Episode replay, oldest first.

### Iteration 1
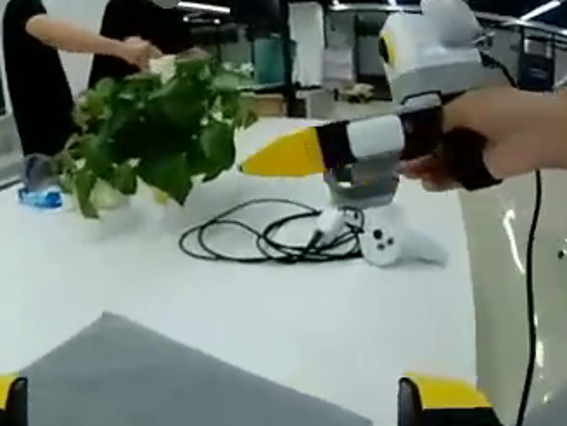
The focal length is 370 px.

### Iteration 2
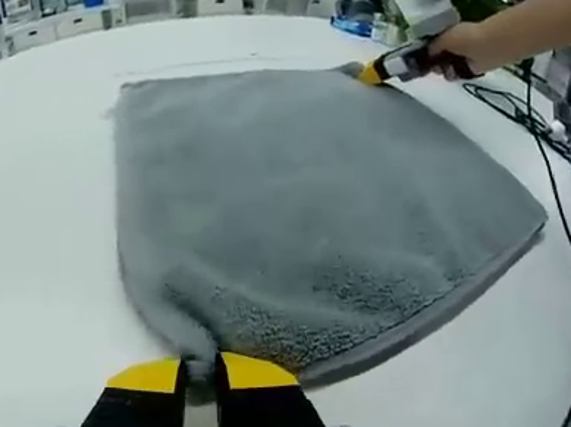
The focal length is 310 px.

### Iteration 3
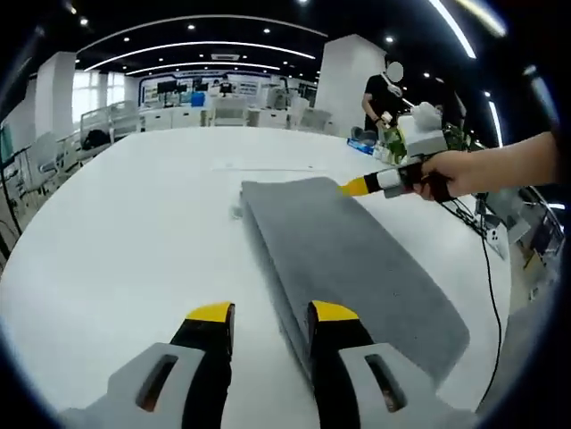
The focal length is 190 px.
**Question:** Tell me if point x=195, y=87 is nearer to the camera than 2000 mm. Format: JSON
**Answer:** {"estimate": false}

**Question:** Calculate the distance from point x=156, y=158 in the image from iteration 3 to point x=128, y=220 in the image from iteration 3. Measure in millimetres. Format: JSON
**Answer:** {"estimate_mm": 278}

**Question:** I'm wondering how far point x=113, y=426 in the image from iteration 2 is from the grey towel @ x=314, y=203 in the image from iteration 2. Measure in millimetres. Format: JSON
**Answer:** {"estimate_mm": 163}

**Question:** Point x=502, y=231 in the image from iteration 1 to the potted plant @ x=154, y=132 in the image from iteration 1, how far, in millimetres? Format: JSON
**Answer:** {"estimate_mm": 2719}

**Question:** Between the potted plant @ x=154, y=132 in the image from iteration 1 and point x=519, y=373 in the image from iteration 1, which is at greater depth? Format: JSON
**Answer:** {"estimate": "point x=519, y=373 in the image from iteration 1"}

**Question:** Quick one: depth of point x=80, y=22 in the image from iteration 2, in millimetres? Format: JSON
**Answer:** {"estimate_mm": 1737}

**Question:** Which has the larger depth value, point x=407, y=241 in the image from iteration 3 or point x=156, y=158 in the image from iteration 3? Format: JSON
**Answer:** {"estimate": "point x=156, y=158 in the image from iteration 3"}

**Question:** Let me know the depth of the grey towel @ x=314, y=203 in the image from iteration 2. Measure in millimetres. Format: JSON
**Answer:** {"estimate_mm": 196}

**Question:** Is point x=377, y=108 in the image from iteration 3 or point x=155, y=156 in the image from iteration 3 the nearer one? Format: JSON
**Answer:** {"estimate": "point x=155, y=156 in the image from iteration 3"}

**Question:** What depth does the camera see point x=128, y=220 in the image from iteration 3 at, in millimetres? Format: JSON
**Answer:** {"estimate_mm": 201}

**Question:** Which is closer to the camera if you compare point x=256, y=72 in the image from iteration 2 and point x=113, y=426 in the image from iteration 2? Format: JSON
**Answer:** {"estimate": "point x=113, y=426 in the image from iteration 2"}

